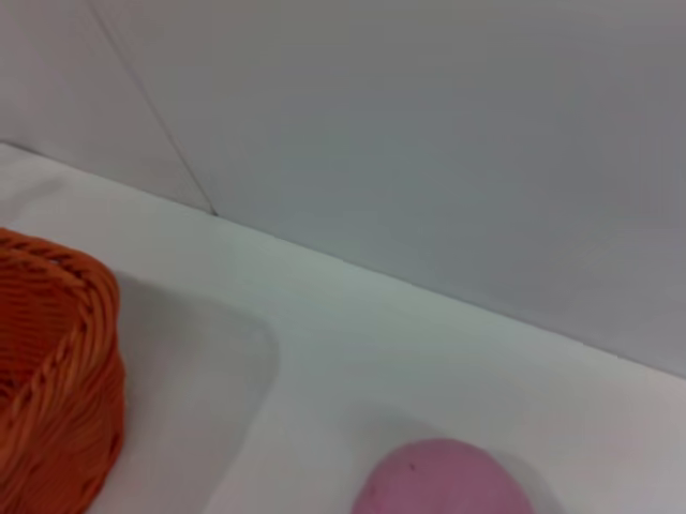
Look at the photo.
Input: From this vantage point, how far off is pixel (229,162)? Give it in cm.
Output: Approx. 33.2 cm
Input: How far is pixel (229,162) away from pixel (17,133)? Give it in cm.
Output: Approx. 19.8 cm
Input: Assess if pixel (47,277) is at a larger distance from the camera than pixel (17,133).
Output: No
Input: Which one is less deep in the scene, pixel (655,454) or pixel (495,33)?
Output: Pixel (495,33)
Input: Compute the depth of pixel (378,129) in camera coordinates. Give it in cm.
Output: Approx. 25.3 cm
Input: From this vantage point, how far off is pixel (662,53)? Give it in cm.
Output: Approx. 17.3 cm
Input: Please compute the straight-line distance between pixel (655,454) and pixel (47,277). Give it in cm.
Output: Approx. 25.7 cm
Input: how far is it pixel (662,53) to pixel (495,33)
Give it in cm.
Output: Approx. 4.6 cm
